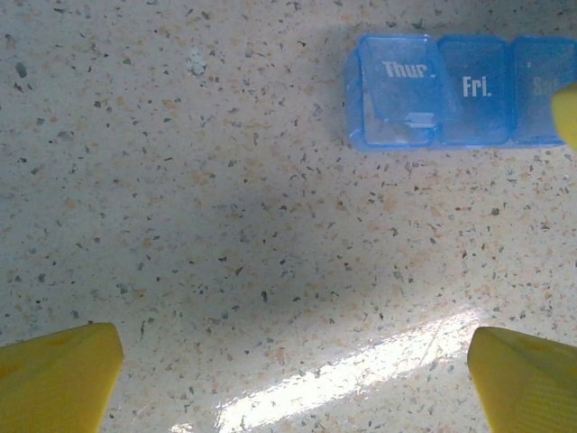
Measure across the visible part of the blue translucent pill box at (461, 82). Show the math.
Real span ≈ 4.0 cm
Opposite edges: (461, 35), (461, 148)
Apparent span = 148 − 35 = 113 px
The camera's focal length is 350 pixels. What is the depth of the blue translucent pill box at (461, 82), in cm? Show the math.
Depth = focal length × real span ÷ apparent span = 350 × 4.0 ÷ 113 = 12.4 cm
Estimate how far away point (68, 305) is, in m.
0.131
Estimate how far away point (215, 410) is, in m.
0.137
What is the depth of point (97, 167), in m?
0.133
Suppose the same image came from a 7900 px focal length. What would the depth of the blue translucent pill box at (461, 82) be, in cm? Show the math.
Depth = focal length × real span ÷ apparent span = 7900 × 4.0 ÷ 113 = 279.6 cm
